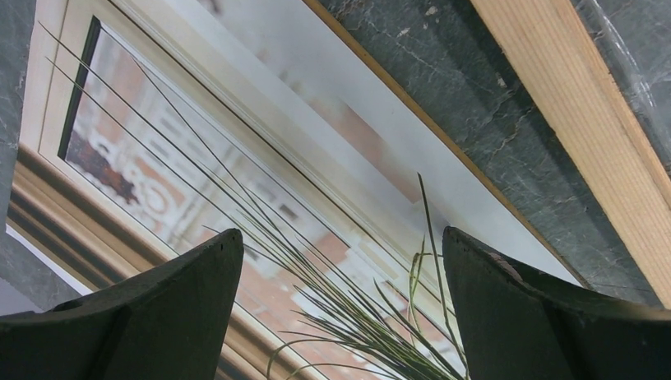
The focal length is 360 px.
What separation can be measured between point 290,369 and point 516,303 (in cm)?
20.8

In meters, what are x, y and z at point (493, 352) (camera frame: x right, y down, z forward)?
(0.044, 0.045, 0.097)

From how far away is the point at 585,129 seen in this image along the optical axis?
0.099 meters

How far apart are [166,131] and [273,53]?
0.074 metres

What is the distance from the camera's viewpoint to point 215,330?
0.116 metres

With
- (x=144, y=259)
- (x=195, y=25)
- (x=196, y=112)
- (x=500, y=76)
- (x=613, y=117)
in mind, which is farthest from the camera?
(x=144, y=259)

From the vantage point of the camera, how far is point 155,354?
0.081m

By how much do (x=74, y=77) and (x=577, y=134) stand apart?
0.717 feet

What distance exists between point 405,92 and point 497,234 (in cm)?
7.0

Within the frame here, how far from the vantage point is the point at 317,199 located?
0.166 meters

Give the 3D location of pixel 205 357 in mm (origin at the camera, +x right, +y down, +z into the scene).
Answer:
(-40, 51, 109)

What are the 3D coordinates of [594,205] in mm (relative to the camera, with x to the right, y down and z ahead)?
(95, 6, 126)

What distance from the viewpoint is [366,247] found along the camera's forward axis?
17.1cm

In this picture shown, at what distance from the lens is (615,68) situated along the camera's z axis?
0.103m

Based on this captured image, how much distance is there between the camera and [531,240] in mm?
140

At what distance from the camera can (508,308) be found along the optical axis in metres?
0.088

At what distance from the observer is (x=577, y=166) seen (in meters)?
0.104

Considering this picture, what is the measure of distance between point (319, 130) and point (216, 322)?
81 mm

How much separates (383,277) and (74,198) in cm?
20.5

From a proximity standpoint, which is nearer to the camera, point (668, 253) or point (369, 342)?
point (668, 253)

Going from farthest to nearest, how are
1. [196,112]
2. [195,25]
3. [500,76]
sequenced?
[196,112], [195,25], [500,76]

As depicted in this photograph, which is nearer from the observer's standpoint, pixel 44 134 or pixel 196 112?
pixel 196 112

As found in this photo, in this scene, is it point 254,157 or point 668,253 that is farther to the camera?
point 254,157
